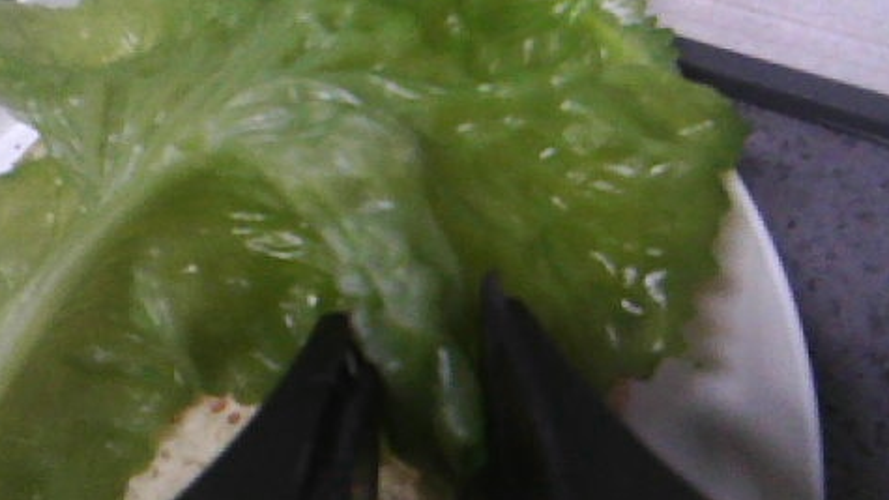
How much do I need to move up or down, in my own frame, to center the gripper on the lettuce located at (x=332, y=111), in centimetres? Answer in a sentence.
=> Looking through the wrist camera, the vertical separation between the gripper's forward line and the lettuce is 3.1 cm up.
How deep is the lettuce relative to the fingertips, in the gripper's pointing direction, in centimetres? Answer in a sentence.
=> Looking down the gripper's axis, the fingertips are behind the lettuce by 1.5 cm.
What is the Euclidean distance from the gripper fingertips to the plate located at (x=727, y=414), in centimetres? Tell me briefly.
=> Straight-line range from the fingertips to the plate: 5.1 cm.
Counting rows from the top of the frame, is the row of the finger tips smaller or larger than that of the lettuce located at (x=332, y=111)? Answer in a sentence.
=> The row number is larger for the finger tips.
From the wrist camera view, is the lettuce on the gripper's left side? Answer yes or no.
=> Yes
